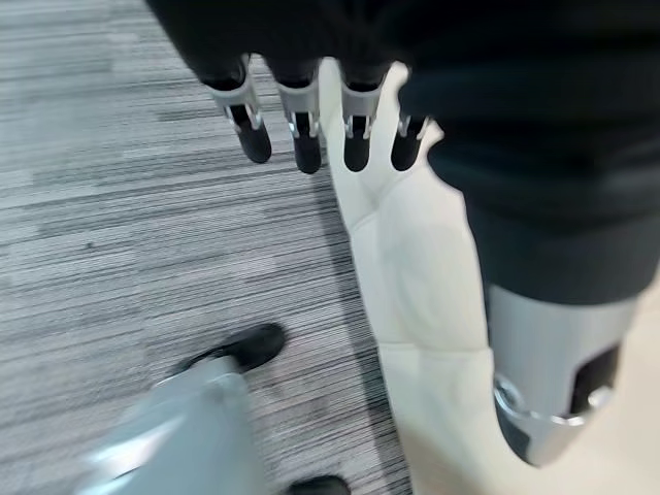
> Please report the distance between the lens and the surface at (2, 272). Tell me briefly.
From the viewpoint of this photo, the surface at (2, 272) is 55.9 centimetres away.
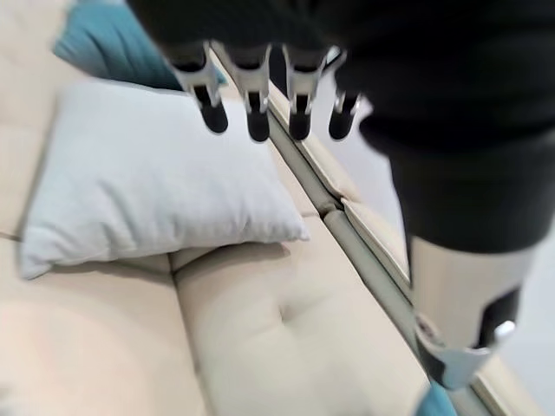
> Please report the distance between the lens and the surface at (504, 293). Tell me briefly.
From the viewpoint of this photo, the surface at (504, 293) is 7.2 centimetres away.
